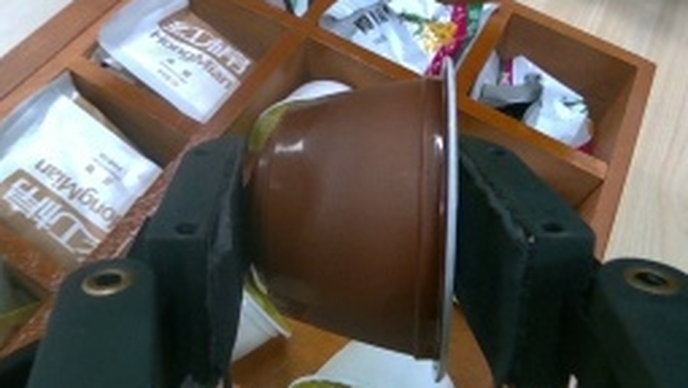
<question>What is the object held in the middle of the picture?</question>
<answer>A coffee capsule</answer>
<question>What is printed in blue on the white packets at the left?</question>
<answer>The print is brown, not blue.</answer>
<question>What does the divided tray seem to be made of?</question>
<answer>Wood</answer>
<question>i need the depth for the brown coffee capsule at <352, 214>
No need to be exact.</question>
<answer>9 cm</answer>
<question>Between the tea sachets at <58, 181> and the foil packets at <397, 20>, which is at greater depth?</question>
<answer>the foil packets</answer>
